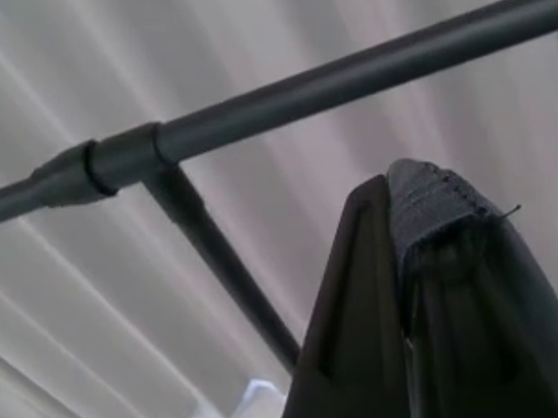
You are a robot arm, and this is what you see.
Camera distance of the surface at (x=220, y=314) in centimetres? 138.2
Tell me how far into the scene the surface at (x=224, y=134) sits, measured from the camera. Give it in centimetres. 32.0
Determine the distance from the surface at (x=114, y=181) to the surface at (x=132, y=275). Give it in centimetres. 100.0
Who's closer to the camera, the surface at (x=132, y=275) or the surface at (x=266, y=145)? surface at (x=266, y=145)
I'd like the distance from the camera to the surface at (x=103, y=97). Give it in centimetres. 102.5
